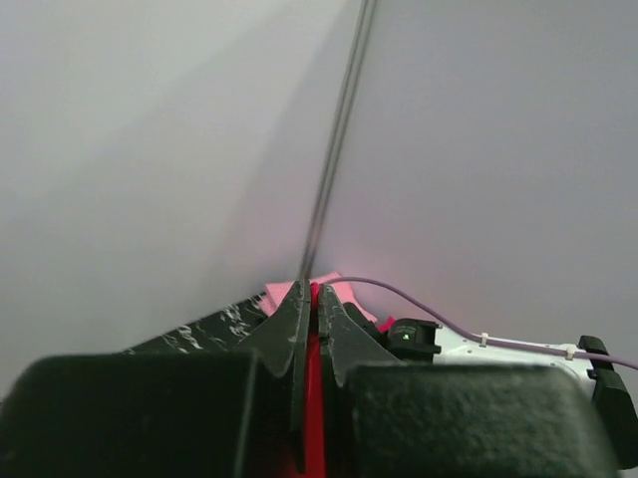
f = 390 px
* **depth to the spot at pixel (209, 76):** 0.702 m.
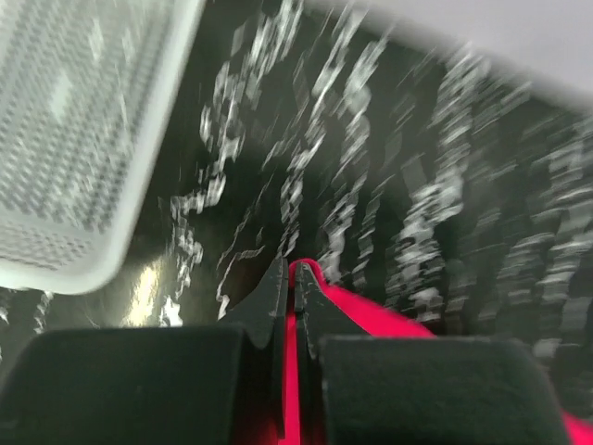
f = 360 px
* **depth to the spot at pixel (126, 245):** 0.296 m.
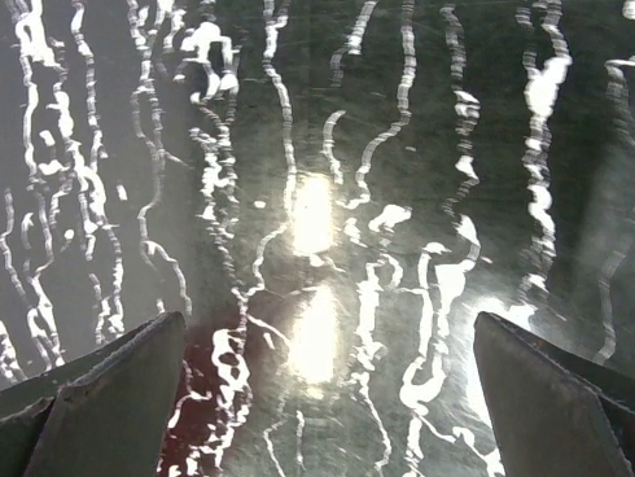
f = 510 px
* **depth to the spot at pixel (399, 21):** 0.267 m.
